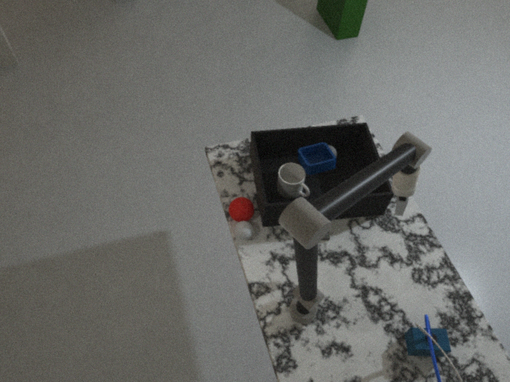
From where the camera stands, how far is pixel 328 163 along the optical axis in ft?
4.573

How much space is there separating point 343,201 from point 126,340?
4.791 ft

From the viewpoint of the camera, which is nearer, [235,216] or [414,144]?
[414,144]

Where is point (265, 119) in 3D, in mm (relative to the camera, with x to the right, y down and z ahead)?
(65, -429, 2642)

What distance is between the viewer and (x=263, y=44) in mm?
3056

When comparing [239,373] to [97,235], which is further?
[97,235]

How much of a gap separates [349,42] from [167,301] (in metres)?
2.189

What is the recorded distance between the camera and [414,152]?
933mm

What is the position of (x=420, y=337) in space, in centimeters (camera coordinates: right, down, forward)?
(43.4, 38.3, 115.3)

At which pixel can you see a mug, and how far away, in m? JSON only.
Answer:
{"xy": [292, 177], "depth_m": 1.497}

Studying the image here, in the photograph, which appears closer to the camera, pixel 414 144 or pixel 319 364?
pixel 414 144

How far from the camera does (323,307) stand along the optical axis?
1.248m

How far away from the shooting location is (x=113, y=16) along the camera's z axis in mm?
3171

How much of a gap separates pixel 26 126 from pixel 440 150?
239.7cm

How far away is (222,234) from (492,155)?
1635 mm

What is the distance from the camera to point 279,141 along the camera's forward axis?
4.950 feet

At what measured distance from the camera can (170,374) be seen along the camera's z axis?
5.897ft

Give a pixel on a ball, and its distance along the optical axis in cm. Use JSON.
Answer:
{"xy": [243, 230], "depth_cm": 132.0}

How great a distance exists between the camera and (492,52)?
3103 millimetres
